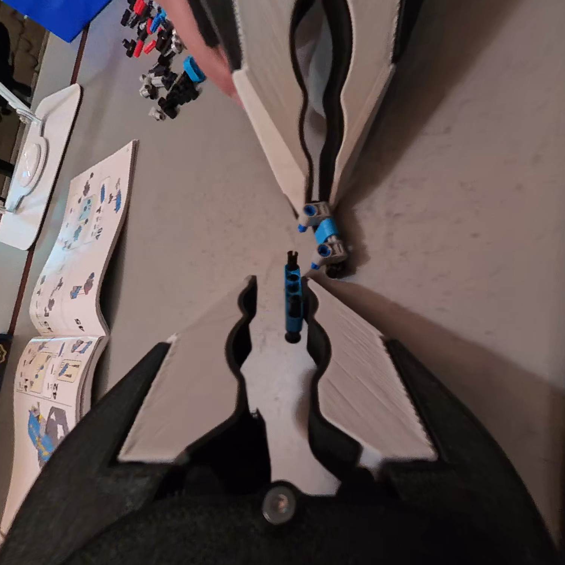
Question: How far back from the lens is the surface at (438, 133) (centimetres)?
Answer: Around 14.0 centimetres.

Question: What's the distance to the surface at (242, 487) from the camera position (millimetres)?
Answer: Around 147 millimetres.

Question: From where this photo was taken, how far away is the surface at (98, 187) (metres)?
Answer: Around 0.317 metres.

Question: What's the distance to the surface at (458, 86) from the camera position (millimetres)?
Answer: Around 141 millimetres.

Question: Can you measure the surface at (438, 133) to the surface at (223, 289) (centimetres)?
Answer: Around 13.7 centimetres.

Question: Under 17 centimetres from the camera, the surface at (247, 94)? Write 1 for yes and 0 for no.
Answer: 1

